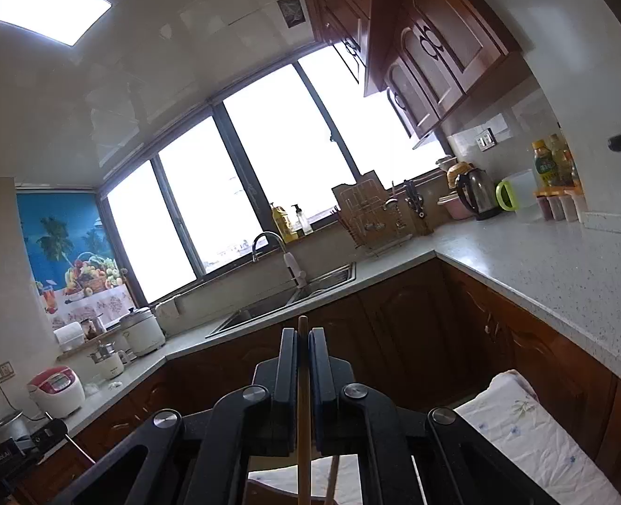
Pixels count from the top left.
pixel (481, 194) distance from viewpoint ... 1.09 m
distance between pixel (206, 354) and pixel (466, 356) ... 1.23 m
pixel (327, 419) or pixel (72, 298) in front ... pixel (327, 419)
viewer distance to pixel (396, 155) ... 1.73 m
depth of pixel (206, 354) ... 1.28 m
